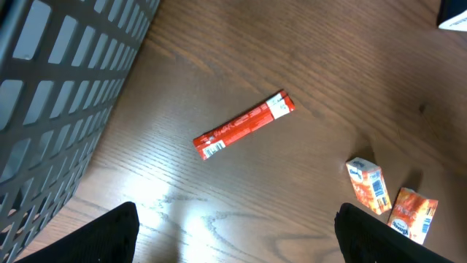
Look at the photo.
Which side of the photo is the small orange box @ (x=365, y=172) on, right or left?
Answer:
right
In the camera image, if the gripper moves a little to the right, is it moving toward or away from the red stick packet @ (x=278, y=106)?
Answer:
toward
